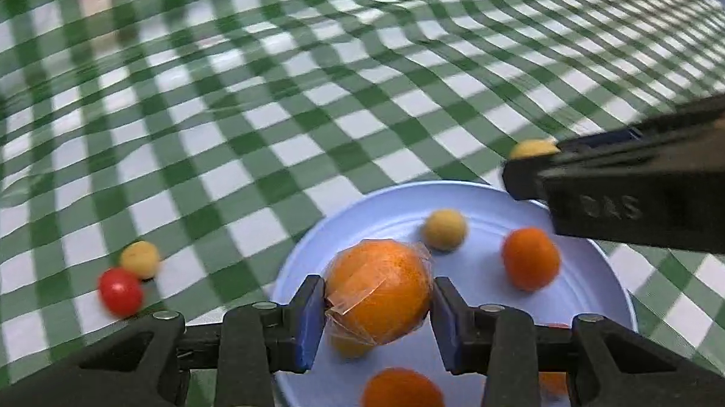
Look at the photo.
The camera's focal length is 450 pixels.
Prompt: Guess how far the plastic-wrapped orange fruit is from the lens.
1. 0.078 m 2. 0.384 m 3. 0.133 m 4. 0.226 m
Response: 3

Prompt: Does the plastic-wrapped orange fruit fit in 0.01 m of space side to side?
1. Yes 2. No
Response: 2

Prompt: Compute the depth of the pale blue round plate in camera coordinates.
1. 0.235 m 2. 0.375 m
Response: 1

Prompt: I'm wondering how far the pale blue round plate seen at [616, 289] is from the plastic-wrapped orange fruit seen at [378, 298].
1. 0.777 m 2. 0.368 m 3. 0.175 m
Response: 3

